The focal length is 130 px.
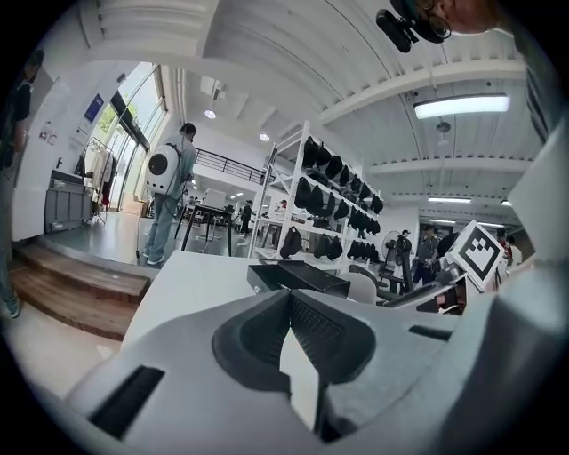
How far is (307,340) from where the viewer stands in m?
0.081

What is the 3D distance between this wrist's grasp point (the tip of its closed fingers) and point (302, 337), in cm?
4.1

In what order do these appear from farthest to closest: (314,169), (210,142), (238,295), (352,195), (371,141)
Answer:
(210,142)
(371,141)
(352,195)
(314,169)
(238,295)

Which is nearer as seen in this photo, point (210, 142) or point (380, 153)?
point (380, 153)

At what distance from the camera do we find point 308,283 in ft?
1.193

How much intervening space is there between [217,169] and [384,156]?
6.302m

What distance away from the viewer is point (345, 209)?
54.70 inches

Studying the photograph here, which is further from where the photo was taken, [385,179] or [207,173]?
[207,173]

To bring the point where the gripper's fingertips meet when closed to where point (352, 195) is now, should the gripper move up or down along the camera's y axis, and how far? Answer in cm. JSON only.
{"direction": "up", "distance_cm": 50.1}

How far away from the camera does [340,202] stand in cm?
139.6

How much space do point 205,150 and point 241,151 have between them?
1679 mm

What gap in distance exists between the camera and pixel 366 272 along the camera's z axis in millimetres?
1519

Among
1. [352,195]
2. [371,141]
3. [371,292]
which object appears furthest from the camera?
[371,141]

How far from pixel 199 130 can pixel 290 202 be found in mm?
6815

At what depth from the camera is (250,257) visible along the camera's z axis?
4.781 ft

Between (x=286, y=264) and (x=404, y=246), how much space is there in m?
1.158

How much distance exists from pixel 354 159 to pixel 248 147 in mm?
5424

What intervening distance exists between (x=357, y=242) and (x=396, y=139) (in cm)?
208.6

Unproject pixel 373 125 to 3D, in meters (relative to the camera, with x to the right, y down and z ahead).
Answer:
(1.473, -1.689, 1.702)

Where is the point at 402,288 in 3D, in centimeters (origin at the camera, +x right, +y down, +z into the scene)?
(113.2, 61.2, 99.5)

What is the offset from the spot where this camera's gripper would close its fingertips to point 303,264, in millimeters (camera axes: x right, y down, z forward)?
(66, 110, 442)

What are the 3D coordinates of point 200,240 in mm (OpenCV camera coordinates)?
(-1842, 313, 2591)

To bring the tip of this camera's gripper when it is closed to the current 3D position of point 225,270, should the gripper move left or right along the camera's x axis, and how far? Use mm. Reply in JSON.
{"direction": "left", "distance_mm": 245}

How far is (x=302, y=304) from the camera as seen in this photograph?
90mm

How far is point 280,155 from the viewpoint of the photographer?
61.82 inches

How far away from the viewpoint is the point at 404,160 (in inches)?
88.04

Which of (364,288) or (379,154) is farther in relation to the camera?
(379,154)
